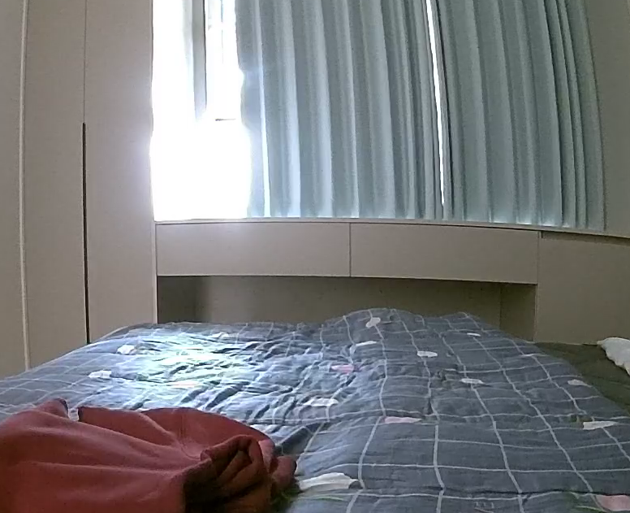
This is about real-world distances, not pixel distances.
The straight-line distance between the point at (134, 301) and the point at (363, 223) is 0.88 m.
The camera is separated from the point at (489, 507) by 0.43 m.
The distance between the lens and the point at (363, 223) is 2.14 m.
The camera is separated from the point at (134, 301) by 2.17 m.
